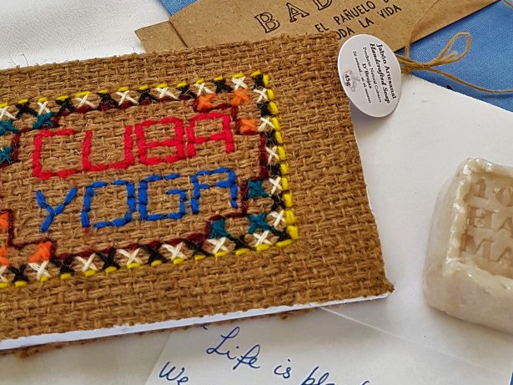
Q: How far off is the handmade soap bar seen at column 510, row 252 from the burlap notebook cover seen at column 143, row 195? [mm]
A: approximately 111 millimetres
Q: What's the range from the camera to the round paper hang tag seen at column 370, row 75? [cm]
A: approximately 35.3 centimetres
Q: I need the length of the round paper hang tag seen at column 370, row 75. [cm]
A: approximately 2.8 centimetres
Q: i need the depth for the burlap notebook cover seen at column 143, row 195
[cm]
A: approximately 32.8 centimetres
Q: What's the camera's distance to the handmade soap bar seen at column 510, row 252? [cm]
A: approximately 31.5 centimetres
